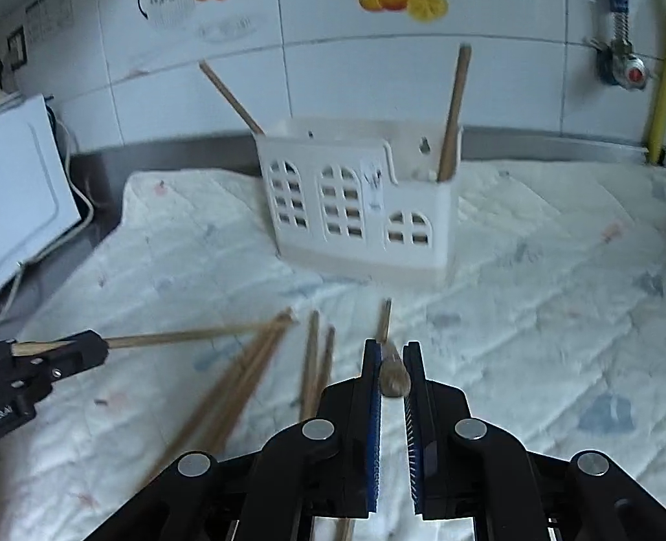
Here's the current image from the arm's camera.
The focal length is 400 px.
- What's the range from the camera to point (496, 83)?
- 14.9 inches
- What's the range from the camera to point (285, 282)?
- 15.9 inches
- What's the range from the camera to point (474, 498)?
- 2.6 inches
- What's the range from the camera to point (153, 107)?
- 21.0 inches
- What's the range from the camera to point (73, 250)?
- 23.1 inches
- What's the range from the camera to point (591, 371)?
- 9.9 inches
